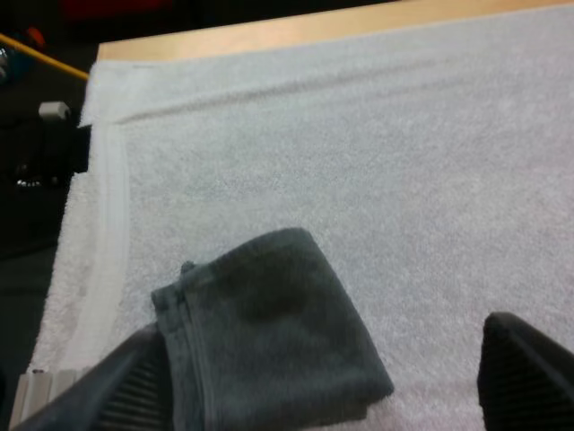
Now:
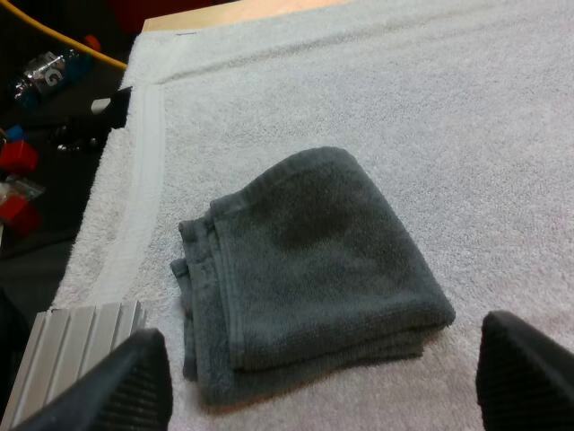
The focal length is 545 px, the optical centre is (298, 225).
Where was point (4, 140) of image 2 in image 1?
out of view
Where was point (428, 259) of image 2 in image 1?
[372, 325]
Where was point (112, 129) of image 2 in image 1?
[75, 174]
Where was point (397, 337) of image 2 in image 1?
[346, 407]
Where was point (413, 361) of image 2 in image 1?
[359, 421]
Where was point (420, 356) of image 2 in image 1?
[364, 417]
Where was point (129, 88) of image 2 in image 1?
[89, 126]
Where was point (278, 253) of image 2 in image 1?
[244, 327]
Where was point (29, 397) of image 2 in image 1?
out of view
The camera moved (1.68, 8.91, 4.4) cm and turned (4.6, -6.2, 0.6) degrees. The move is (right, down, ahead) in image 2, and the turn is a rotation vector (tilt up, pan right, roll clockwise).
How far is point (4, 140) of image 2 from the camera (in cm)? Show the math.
Match in image 1: out of view, so can't triangulate
Depth ~ 90.7 cm
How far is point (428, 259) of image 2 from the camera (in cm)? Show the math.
Match in image 1: (372, 325)
Lens distortion: small
Without the rotation = (372, 325) rotated by (-4.6, 6.2, -0.6) degrees = (437, 373)
Parallax in y = 373 - 259 = 114 px
Pixels from centre = 373 - 225 = 148 px
Depth = (focal length * move down - pixels from centre * move ahead) / parallax = (545 * 8.91 - 148 * 4.4) / 114 = (4855.95 - 651.2) / 114 = 4204.75 / 114 = 36.9 cm
